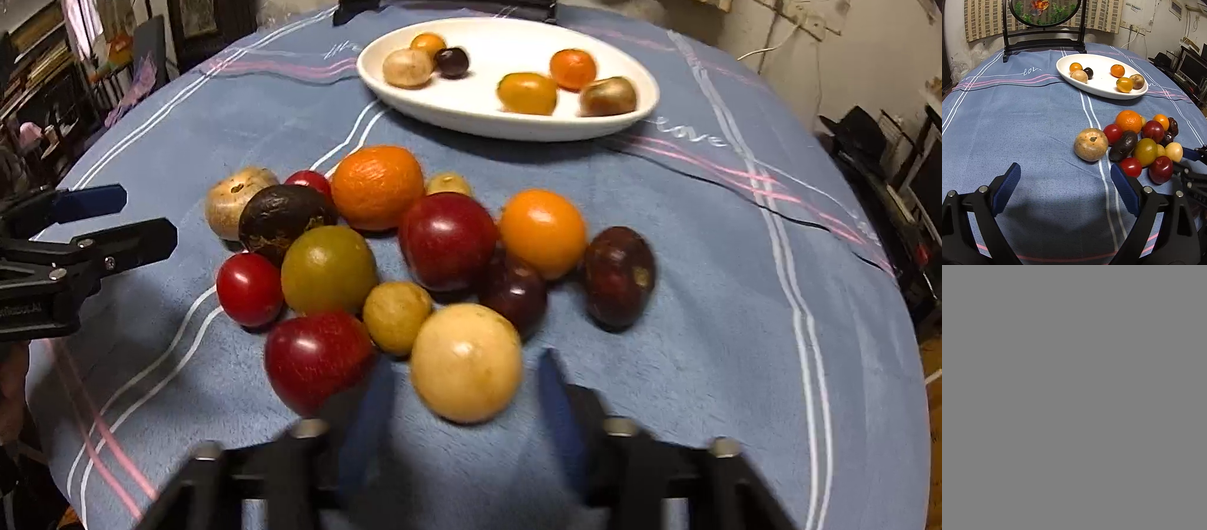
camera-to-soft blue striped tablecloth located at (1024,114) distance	0.21 m
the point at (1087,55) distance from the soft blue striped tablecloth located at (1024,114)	0.31 m
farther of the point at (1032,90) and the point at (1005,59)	the point at (1005,59)
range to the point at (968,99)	0.22 m
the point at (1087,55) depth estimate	0.37 m
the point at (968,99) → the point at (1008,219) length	0.28 m
